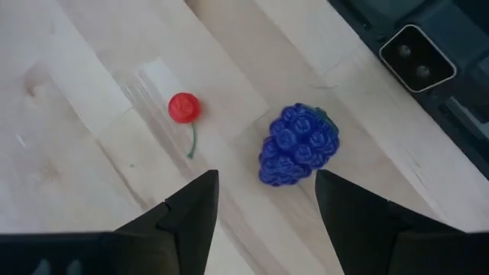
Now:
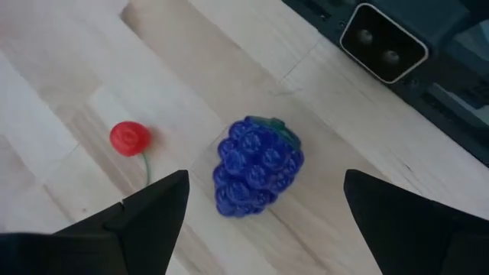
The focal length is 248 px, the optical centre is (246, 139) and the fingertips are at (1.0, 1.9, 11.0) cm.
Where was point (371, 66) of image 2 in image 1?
[402, 75]
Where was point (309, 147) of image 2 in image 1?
[342, 135]
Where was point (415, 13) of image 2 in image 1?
[451, 40]
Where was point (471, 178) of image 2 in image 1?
[466, 180]
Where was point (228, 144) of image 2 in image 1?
[278, 124]
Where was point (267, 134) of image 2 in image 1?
[315, 119]
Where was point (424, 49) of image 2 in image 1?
[453, 69]
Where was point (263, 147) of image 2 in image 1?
[311, 130]
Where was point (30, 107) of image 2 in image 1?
[89, 68]
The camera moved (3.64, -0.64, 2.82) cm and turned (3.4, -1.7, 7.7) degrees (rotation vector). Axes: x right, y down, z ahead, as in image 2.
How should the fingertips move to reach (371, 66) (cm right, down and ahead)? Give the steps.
Match in image 1: (402, 75)
Lens distortion: small
With the camera's turn undone = (402, 75) rotated by (-3.4, 1.7, -7.7) degrees = (401, 69)
Parallax in x = 401 − 371 = 30 px
Pixels from centre = 401 − 246 = 155 px
Depth = (focal length × move right − pixels from centre × move ahead) ÷ parallax = (248 × 3.64 − 155 × 2.82) ÷ 30 = (902.72 − 437.1) ÷ 30 = 465.62 ÷ 30 = 15.5 cm
Right of the camera ≈ 7.9 cm
Down from the camera ≈ -4.7 cm
Offset = (right, down, depth) − fingertips = (7.9, -4.7, 15.5) − (1.0, 1.9, 11.0) = (6.9, -6.6, 4.5) cm
Between the fingers? no
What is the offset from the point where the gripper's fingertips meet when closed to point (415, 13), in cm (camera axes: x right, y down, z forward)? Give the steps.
Match in image 1: (451, 40)
Lens distortion: small
With the camera's turn undone = (451, 40) rotated by (-3.4, 1.7, -7.7) degrees = (444, 28)
Parallax in x = 444 − 415 = 29 px
Pixels from centre = 444 − 246 = 198 px
Depth = (focal length × move right − pixels from centre × move ahead) ÷ parallax = (248 × 3.64 − 198 × 2.82) ÷ 29 = (902.72 − 558.36) ÷ 29 = 344.36 ÷ 29 = 11.9 cm
Right of the camera ≈ 8.2 cm
Down from the camera ≈ -6.2 cm
Offset = (right, down, depth) − fingertips = (8.2, -6.2, 11.9) − (1.0, 1.9, 11.0) = (7.2, -8.1, 0.9) cm
Between the fingers? no
